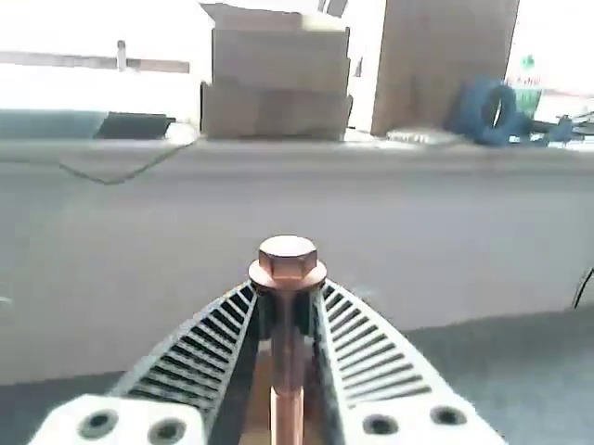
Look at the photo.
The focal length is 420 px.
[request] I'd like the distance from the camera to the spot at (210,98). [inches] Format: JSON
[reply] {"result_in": 14.5}
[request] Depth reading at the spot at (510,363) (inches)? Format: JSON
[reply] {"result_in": 21.3}
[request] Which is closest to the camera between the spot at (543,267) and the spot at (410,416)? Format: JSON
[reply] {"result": "spot at (410,416)"}
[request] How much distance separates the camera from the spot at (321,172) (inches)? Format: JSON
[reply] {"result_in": 18.0}
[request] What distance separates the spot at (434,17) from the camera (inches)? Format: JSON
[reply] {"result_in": 19.3}
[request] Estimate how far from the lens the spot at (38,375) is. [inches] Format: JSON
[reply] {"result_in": 16.7}
